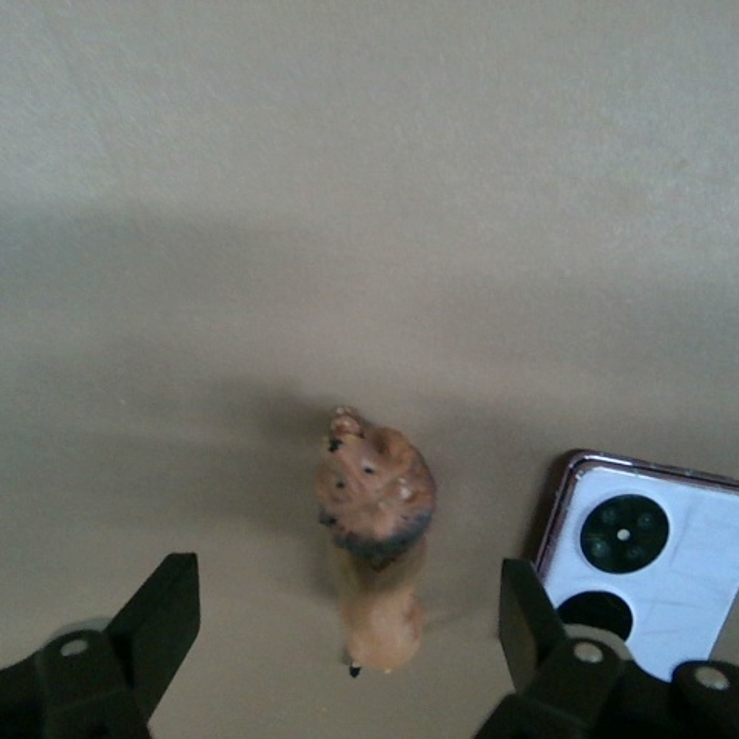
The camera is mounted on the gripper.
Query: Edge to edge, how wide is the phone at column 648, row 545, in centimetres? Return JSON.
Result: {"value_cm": 7.4}
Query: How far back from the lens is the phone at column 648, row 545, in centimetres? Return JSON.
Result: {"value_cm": 21.0}
